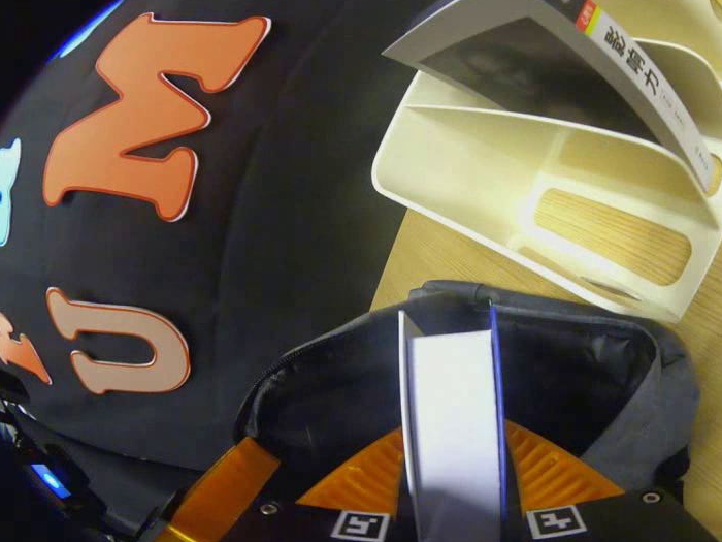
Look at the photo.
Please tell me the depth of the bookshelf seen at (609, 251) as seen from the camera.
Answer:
Maybe 22.7 cm.
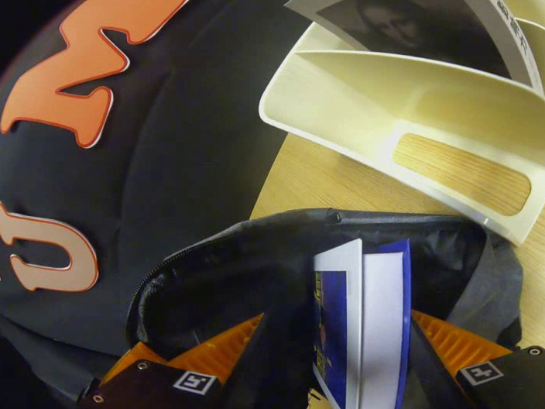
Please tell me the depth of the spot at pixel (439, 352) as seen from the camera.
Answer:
Maybe 6.9 cm.
